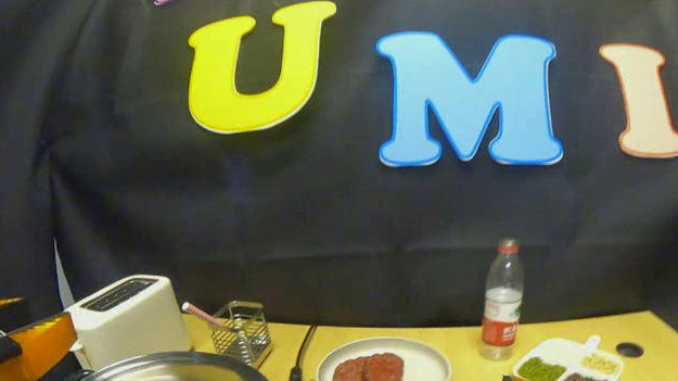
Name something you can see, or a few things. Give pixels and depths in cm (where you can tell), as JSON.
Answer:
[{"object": "small divided dish", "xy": [567, 370], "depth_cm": 36.2}, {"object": "water bottle", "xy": [502, 301]}]

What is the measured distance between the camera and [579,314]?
0.554 m

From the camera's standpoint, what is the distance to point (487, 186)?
0.611m

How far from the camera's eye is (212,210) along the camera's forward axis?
70.7 centimetres

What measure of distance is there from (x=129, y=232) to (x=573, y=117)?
39.30 inches

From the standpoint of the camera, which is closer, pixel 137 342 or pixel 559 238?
pixel 137 342

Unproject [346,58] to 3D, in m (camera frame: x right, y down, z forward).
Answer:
(0.004, -0.306, 0.663)

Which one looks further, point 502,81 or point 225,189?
point 225,189

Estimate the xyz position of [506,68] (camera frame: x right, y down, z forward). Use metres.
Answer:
(0.308, -0.285, 0.590)

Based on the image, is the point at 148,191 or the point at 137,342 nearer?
the point at 137,342

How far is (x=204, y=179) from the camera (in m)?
0.697

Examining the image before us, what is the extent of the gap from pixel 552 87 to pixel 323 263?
615mm

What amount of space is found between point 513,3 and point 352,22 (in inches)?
13.61

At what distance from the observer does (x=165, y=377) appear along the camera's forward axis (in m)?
0.316

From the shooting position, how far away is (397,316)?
26.00 inches

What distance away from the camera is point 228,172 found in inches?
27.41

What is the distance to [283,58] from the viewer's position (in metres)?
0.656

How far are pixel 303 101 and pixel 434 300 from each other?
51.2 cm
